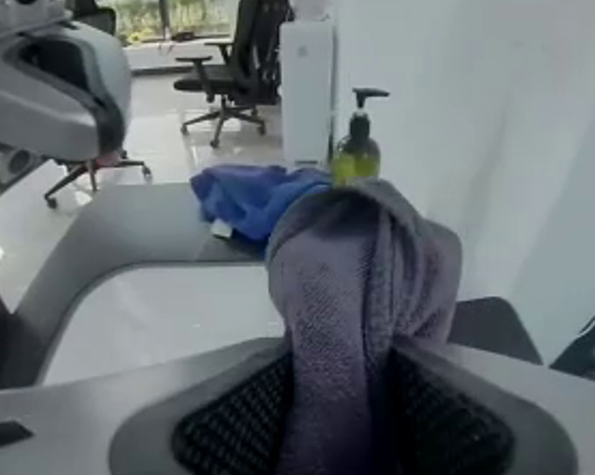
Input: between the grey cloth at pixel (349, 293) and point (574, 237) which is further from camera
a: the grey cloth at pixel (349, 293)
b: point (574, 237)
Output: b
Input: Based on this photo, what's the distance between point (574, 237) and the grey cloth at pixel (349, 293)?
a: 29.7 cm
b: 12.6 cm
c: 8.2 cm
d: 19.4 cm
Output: a
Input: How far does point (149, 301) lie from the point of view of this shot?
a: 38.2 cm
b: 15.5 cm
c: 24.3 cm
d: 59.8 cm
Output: a
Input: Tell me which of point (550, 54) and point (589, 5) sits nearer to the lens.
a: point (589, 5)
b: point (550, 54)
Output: a
